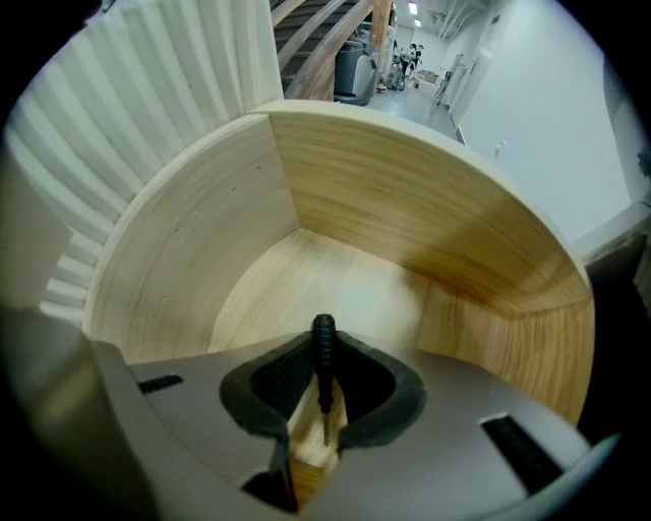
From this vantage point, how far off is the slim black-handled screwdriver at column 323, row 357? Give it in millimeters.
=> 100 millimeters
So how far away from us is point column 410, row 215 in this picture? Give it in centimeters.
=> 7.6 centimeters
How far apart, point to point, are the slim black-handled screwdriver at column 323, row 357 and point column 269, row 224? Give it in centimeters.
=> 10.9 centimeters
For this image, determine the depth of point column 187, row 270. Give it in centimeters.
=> 7.4 centimeters
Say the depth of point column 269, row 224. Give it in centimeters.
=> 11.6 centimeters
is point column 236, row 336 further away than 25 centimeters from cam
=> no
